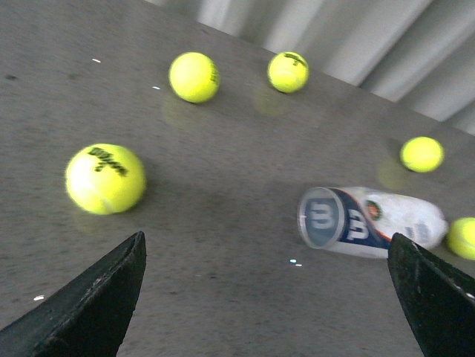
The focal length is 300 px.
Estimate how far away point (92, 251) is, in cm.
27.5
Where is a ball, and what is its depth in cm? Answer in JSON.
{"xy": [105, 174], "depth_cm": 25.7}
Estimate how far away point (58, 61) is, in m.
0.381
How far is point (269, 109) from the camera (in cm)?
50.7
